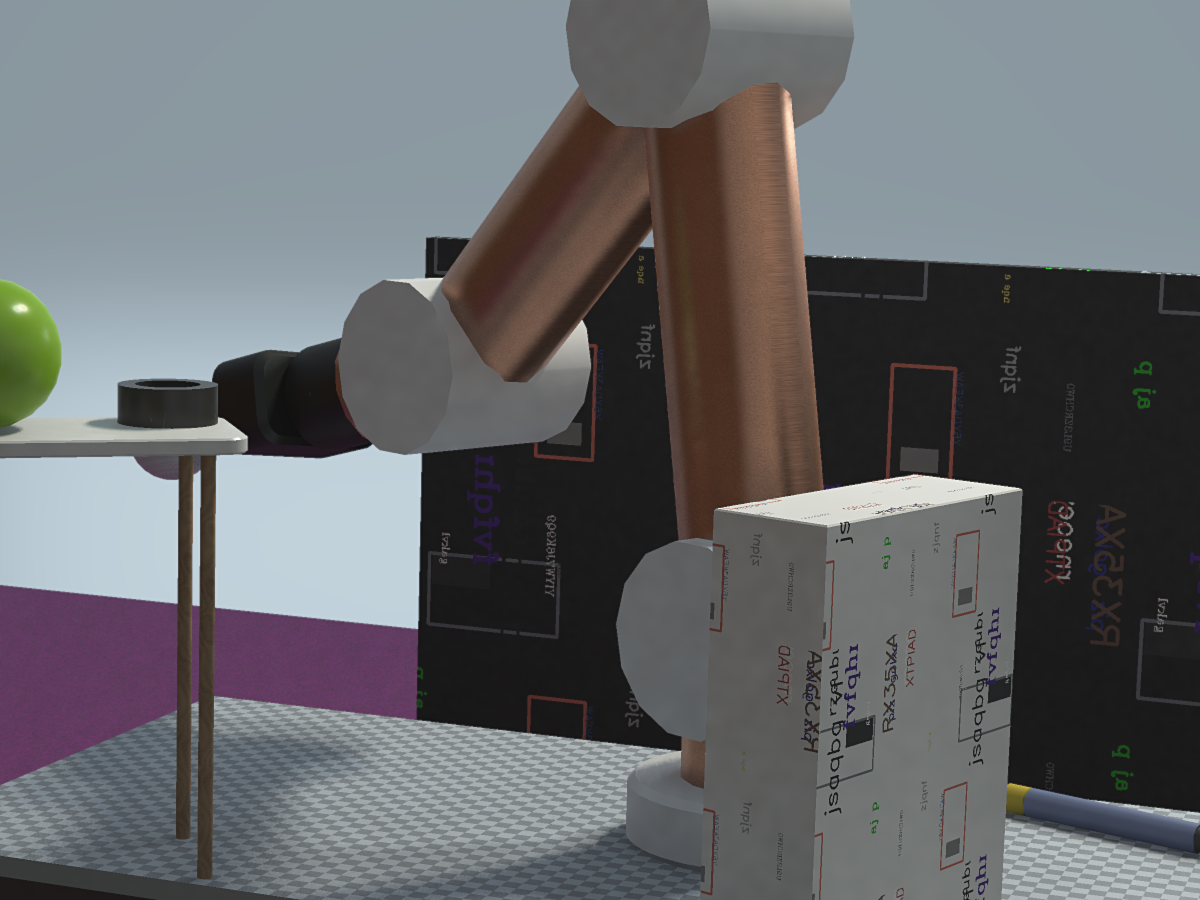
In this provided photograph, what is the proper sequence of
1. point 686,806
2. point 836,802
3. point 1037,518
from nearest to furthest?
point 836,802
point 686,806
point 1037,518

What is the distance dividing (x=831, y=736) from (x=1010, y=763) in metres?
0.757

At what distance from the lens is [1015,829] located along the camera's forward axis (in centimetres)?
137.1

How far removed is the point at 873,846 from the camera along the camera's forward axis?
3.658 feet

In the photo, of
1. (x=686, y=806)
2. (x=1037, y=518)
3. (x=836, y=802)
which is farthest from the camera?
(x=1037, y=518)

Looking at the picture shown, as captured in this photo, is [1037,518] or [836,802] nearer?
[836,802]

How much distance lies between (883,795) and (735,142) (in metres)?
0.347

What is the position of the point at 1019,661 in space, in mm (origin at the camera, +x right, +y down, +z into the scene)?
(294, 148, 1795)

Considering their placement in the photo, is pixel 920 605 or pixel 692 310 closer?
pixel 920 605

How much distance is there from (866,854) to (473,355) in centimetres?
44.1

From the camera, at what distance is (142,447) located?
3.936 ft

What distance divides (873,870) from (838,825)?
0.039m

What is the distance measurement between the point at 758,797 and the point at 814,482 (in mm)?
244

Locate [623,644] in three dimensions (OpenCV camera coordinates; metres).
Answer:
(0.012, 0.099, 1.312)

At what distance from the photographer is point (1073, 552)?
5.816 feet

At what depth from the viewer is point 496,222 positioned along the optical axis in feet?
4.611

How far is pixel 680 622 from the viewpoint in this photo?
1.282m

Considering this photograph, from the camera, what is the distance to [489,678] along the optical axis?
1936mm

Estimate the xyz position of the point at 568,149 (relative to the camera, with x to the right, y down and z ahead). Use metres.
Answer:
(-0.017, -0.158, 1.347)

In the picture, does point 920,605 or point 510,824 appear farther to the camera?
point 510,824

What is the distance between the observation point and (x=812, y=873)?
1.080 meters

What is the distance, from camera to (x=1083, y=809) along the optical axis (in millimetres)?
1368

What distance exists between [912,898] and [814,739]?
0.118 meters
